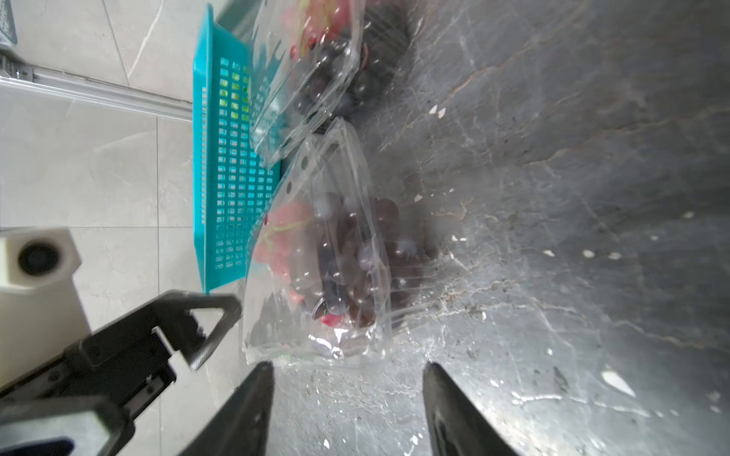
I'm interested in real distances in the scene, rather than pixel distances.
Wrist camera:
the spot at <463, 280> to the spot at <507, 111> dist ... 8.8 centimeters.
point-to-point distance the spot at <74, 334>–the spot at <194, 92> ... 44.8 centimeters.
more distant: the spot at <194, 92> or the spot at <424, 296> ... The spot at <194, 92>.
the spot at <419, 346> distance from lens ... 17.9 centimeters.
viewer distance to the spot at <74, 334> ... 17.5 centimeters.
